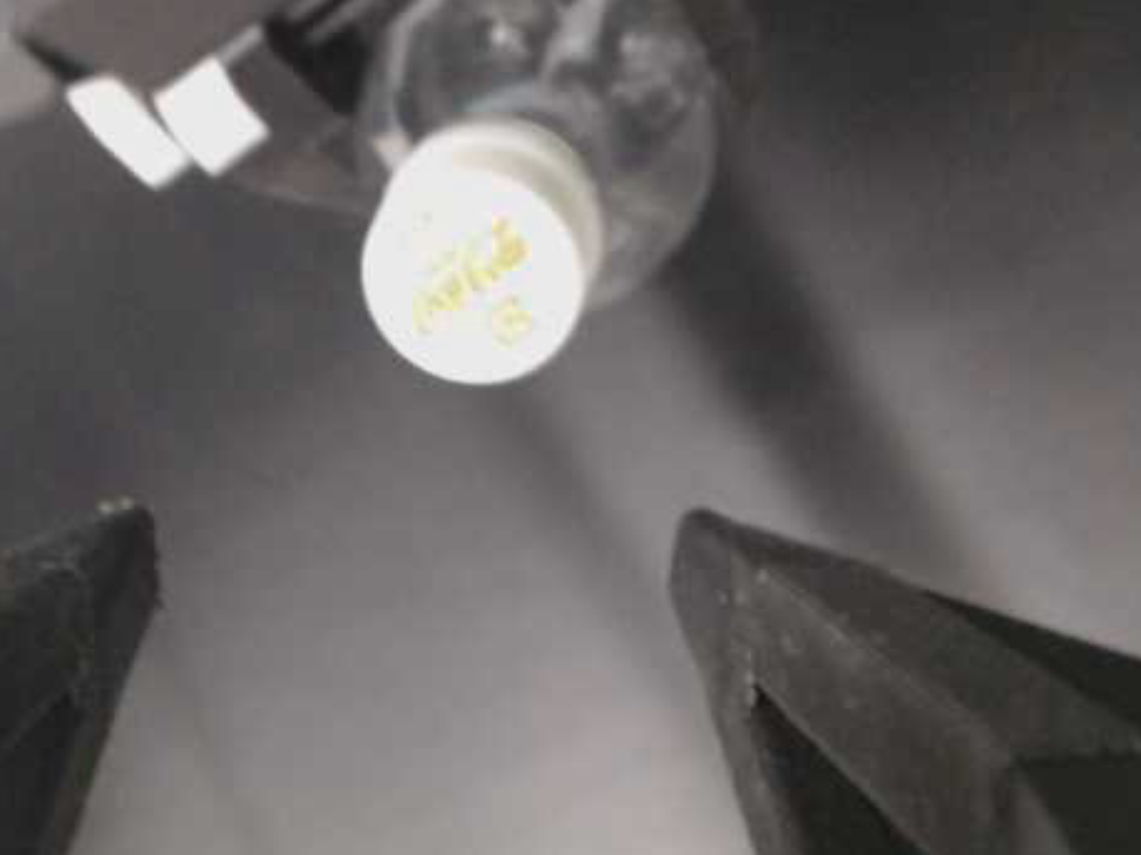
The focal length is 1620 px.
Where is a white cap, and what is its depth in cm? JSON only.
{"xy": [481, 252], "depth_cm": 22.3}
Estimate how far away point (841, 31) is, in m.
0.388
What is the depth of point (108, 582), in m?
0.139
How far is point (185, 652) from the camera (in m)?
0.498
